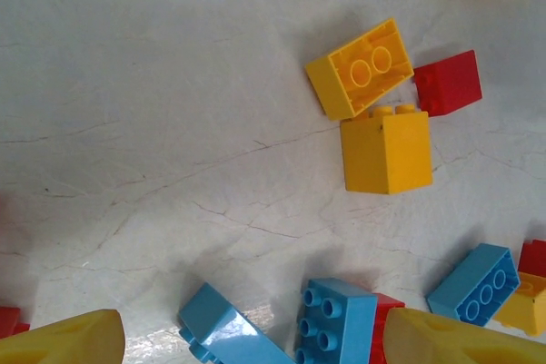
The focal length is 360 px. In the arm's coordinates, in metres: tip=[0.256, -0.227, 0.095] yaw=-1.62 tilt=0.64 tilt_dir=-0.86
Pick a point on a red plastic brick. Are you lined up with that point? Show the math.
Red plastic brick: at (448, 83)
Spot straight below the gripper: (172, 267)
Offset right in the picture ≈ 0.160 m
Offset up in the picture ≈ 0.096 m
Picture right, in the arm's axes = (cos(yaw), sin(yaw)) = (cos(-1.62), sin(-1.62)) = (-0.049, -0.999)
Picture up, in the arm's axes = (-sin(yaw), cos(yaw)) = (0.999, -0.049)
Move = offset right × picture right + offset up × picture up = 0.160 × (-0.049, -0.999) + 0.096 × (0.999, -0.049) = (0.088, -0.165) m
Goal = tip + move = (0.256, -0.227) + (0.088, -0.165) = (0.344, -0.392) m
Distance to move = √(0.088² + (-0.165)²) = 0.187 m
Lined up (within 0.02 m)? 0.187 ≥ 0.02, so no
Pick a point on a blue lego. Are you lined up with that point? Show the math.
Blue lego: at (222, 337)
Spot straight below the gripper: (172, 267)
Offset right in the picture ≈ 0.010 m
Offset up in the picture ≈ -0.023 m
Picture right, in the arm's axes = (cos(yaw), sin(yaw)) = (cos(-1.62), sin(-1.62)) = (-0.049, -0.999)
Picture up, in the arm's axes = (-sin(yaw), cos(yaw)) = (0.999, -0.049)
Move = offset right × picture right + offset up × picture up = 0.010 × (-0.049, -0.999) + (-0.023) × (0.999, -0.049) = (-0.023, -0.009) m
Goal = tip + move = (0.256, -0.227) + (-0.023, -0.009) = (0.233, -0.236) m
Distance to move = √((-0.023)² + (-0.009)²) = 0.025 m
Lined up (within 0.02 m)? 0.025 ≥ 0.02, so no
